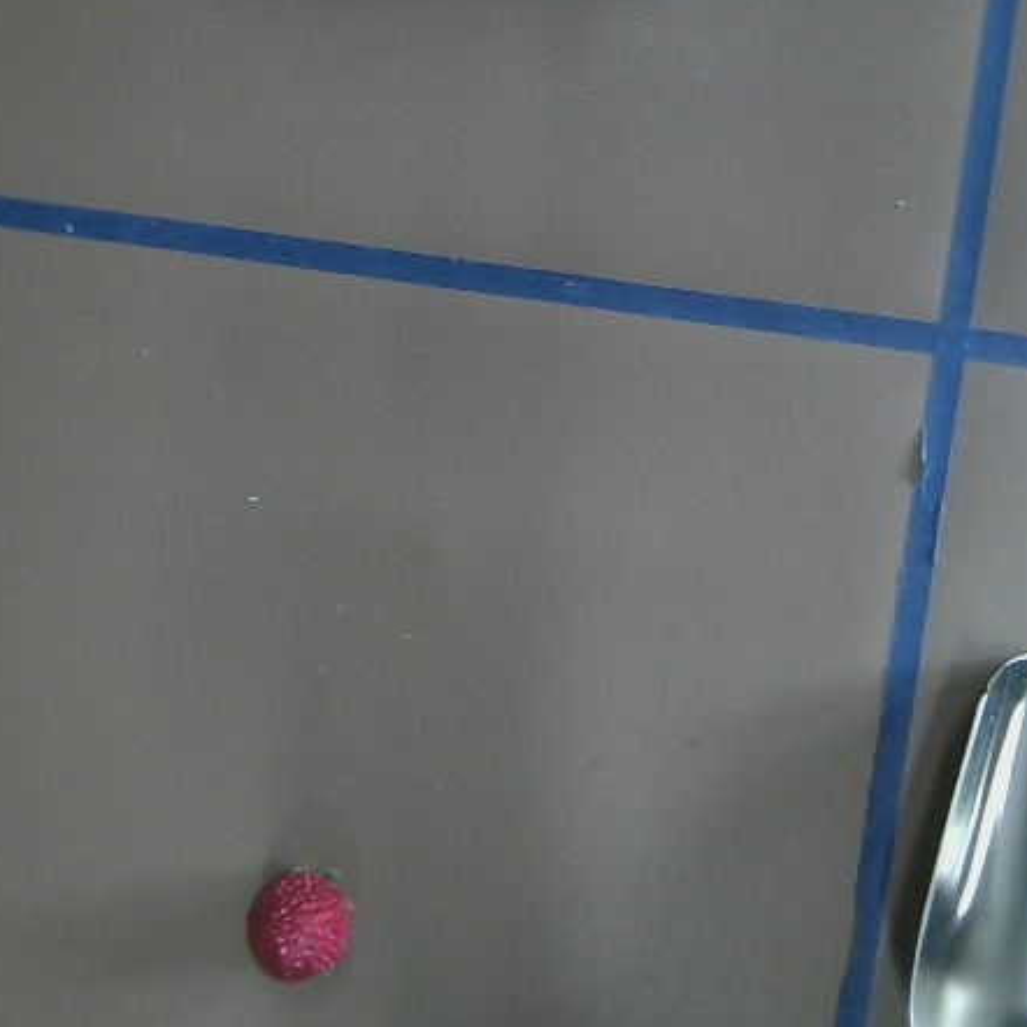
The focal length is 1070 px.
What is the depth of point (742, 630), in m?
0.34
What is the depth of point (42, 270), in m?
0.35
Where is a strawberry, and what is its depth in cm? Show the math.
Location: (303, 914)
Opposite edges: (277, 879), (321, 969)
Span in the image = sqrt((321 - 277)**2 + (969 - 879)**2) = 100 px
Physical span ~ 3.0 cm
Depth = focal length * physical span / span in the image = 1070 * 3.0 / 100 = 32.1 cm
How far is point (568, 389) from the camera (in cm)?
34.4
